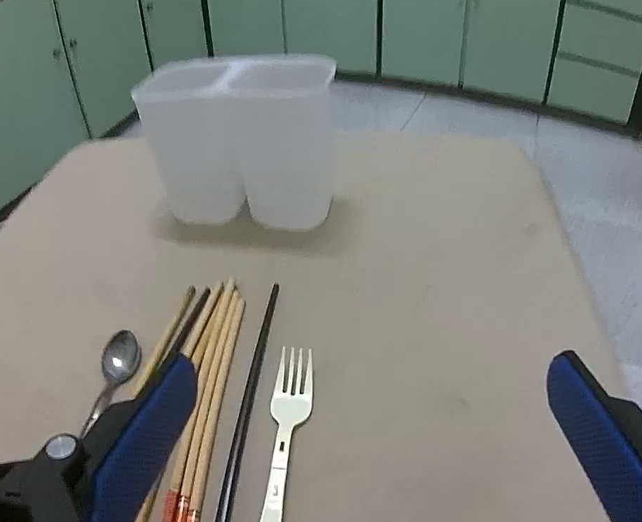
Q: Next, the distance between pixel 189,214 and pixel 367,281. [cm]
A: about 17.0cm
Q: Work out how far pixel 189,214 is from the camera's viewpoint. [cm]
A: about 36.9cm
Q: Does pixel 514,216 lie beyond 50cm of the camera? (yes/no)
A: no
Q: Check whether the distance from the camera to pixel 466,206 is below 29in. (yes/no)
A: yes
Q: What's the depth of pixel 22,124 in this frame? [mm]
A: about 1238mm
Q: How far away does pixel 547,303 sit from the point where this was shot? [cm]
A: about 27.9cm
